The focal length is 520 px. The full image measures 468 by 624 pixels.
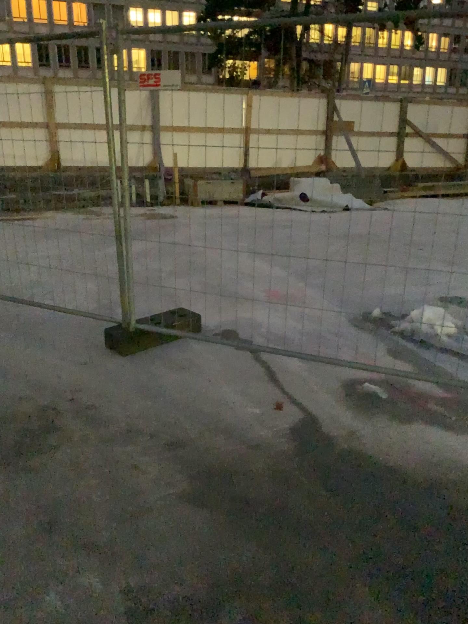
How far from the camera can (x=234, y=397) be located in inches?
114

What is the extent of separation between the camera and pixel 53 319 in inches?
158

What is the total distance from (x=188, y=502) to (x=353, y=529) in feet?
2.15

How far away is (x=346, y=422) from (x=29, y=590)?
5.36ft

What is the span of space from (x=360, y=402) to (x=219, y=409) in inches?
31.2

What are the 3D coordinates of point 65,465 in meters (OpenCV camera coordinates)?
(-0.74, 0.71, 2.29)

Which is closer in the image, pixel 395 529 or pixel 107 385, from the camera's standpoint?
pixel 395 529

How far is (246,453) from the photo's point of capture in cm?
241

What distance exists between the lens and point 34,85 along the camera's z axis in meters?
3.28

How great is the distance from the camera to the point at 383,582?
1732mm

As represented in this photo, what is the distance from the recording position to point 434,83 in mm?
2420

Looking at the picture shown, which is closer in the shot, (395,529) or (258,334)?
(395,529)

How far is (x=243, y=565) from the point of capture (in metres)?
1.79

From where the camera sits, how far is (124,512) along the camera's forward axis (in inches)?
79.6

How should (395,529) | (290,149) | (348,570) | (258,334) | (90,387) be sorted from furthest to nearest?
(258,334) > (90,387) > (290,149) > (395,529) > (348,570)

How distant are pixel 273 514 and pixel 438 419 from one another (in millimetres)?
1168

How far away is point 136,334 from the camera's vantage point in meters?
3.58

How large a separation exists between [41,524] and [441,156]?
240 centimetres

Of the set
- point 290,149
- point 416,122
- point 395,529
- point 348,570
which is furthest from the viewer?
point 290,149

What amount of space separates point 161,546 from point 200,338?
6.14ft

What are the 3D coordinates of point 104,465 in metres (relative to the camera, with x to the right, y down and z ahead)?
(-0.57, 0.72, 2.30)

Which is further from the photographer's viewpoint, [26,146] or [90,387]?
[26,146]

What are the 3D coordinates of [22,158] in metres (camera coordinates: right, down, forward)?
(-1.45, -1.01, 3.55)
